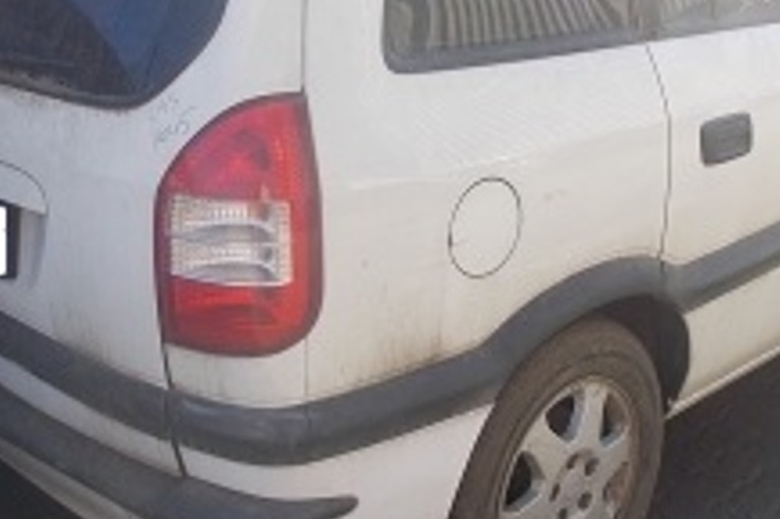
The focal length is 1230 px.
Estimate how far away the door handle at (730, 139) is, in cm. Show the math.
Edge pixels: (699, 139), (753, 139)
Physical size ≈ 10.2 cm
Size in the image = 753 - 699 = 54 px
Distance = focal length × physical size / size in the image = 1230 × 10.2 / 54 = 232.3 cm
